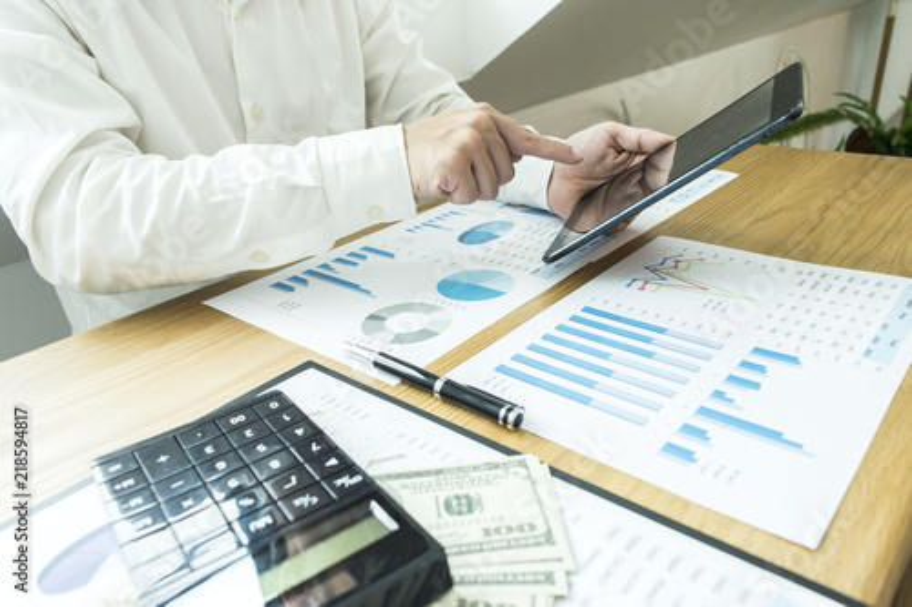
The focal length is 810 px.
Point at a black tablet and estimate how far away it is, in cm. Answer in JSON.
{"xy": [683, 161], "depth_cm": 55.8}
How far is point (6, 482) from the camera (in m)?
0.411
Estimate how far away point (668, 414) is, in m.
0.413
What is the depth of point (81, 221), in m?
0.564
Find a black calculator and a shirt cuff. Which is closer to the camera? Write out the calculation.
Black calculator: pixel (265, 513), depth ≈ 35.6 cm
Shirt cuff: pixel (365, 177), depth ≈ 58.9 cm
Depths: 35.6 < 58.9
Answer: black calculator
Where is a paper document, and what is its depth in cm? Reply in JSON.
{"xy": [427, 277], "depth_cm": 58.8}
